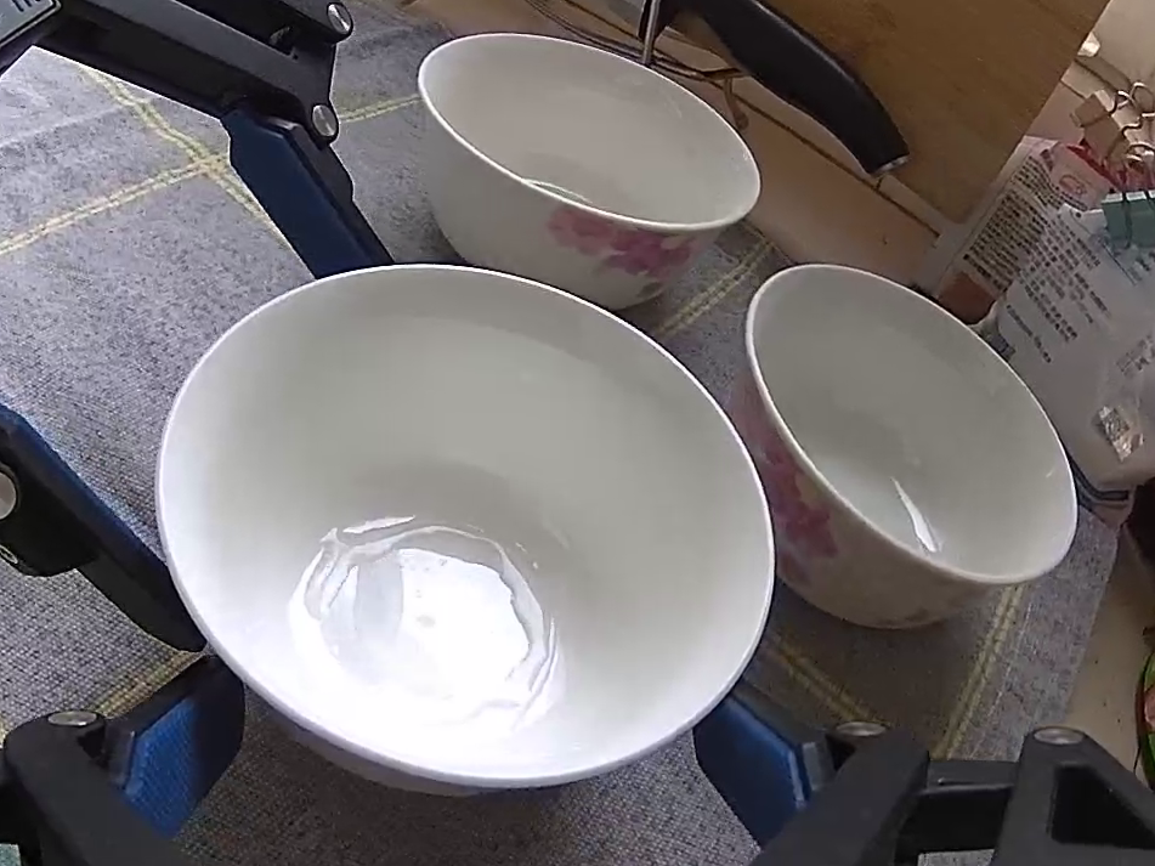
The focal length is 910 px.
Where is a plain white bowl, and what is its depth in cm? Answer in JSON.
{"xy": [457, 518], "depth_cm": 18.0}
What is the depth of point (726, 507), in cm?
15.4
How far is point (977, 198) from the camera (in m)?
0.301
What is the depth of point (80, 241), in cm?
25.8
